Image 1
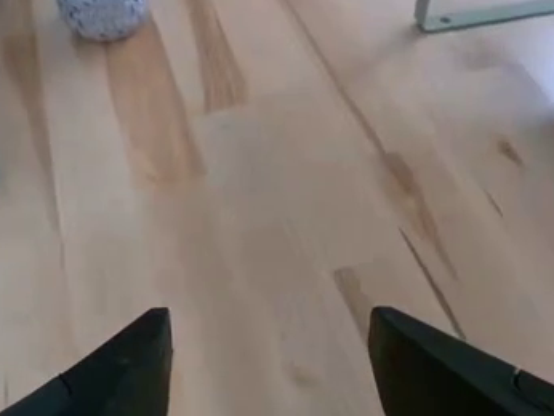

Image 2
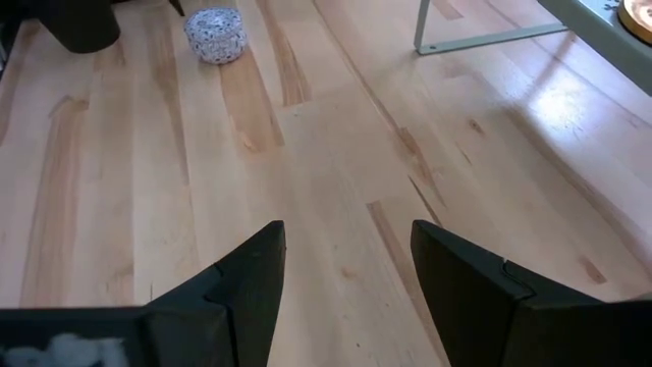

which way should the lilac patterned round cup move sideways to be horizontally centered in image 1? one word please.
right
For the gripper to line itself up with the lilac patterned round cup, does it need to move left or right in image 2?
left
